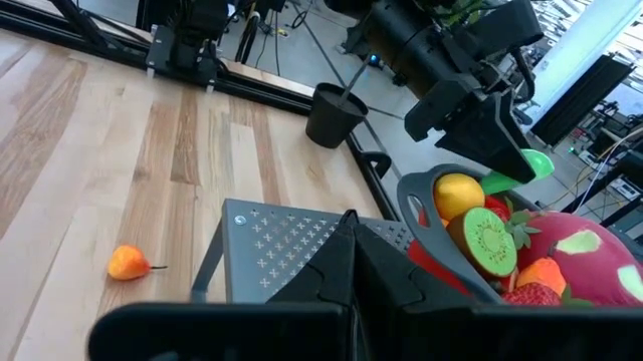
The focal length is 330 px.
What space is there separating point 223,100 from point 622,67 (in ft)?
18.65

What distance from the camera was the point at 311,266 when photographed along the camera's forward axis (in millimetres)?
73

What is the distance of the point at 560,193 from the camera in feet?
12.96

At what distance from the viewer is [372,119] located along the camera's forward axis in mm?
3378

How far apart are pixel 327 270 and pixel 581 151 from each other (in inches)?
245.54

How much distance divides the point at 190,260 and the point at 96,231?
99 millimetres

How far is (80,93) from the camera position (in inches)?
19.02

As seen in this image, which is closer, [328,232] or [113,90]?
[328,232]

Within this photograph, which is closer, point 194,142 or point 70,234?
point 70,234

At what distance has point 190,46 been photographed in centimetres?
60.1

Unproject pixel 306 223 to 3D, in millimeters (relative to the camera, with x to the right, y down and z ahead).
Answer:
(-13, 36, 287)

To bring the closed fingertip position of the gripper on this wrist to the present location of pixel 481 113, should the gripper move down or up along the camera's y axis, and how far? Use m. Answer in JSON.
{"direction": "up", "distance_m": 0.072}

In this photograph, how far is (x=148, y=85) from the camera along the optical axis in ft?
1.89

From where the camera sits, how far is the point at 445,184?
0.896 ft

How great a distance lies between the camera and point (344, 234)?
0.09m

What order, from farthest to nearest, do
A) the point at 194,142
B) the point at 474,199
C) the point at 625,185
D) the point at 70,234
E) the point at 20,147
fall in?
the point at 625,185 → the point at 194,142 → the point at 20,147 → the point at 70,234 → the point at 474,199

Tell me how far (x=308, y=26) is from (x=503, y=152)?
210.89 inches

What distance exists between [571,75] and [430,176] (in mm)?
5532

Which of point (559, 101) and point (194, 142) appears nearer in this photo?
point (194, 142)

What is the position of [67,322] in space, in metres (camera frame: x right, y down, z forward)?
(-0.213, 0.117, 0.271)

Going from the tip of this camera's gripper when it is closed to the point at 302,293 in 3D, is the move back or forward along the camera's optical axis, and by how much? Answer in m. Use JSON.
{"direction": "back", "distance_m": 0.047}

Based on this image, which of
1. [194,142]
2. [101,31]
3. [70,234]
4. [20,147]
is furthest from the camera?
[101,31]

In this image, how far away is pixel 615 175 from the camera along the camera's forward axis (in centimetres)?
295.2

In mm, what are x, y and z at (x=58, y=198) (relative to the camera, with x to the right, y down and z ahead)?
(-283, 17, 347)

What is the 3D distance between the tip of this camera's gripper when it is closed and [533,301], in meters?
0.15

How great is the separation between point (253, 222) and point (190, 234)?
0.17 meters

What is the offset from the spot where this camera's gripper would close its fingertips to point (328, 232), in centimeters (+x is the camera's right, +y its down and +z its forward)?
(-0.5, 2.6, 18.2)
